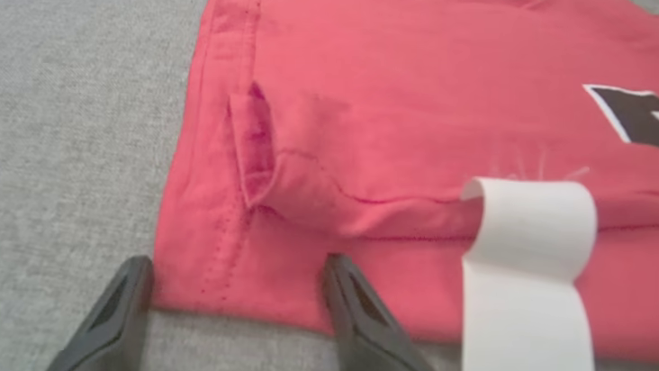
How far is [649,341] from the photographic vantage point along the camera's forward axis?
103mm

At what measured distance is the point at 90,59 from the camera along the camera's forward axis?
0.147m

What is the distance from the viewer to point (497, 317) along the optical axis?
0.324ft

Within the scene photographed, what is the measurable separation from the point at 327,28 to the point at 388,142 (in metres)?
0.085

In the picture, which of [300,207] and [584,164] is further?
[584,164]

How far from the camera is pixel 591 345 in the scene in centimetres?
9.9

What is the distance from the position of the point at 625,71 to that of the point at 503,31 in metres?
0.051

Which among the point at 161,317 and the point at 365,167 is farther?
the point at 365,167

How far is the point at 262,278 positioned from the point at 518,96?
0.124 meters

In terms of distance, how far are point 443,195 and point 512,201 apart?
0.015 meters

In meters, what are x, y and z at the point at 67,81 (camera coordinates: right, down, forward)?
(-0.085, -0.035, 0.135)

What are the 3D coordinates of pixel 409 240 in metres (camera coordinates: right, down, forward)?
(0.019, 0.014, 0.111)

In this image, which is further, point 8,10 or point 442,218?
point 8,10

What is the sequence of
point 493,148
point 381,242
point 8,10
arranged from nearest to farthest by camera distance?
point 381,242, point 493,148, point 8,10

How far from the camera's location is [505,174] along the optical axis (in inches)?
4.98

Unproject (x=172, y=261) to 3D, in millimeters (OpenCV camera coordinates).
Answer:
(-35, 17, 93)

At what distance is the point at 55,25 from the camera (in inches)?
6.30

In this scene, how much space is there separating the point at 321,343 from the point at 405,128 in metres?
0.067

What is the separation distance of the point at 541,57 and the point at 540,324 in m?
0.144

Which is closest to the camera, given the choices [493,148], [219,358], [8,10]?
[219,358]

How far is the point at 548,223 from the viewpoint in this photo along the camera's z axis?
0.340 feet

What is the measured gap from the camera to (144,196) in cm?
10.8

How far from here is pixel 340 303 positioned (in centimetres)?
9.0
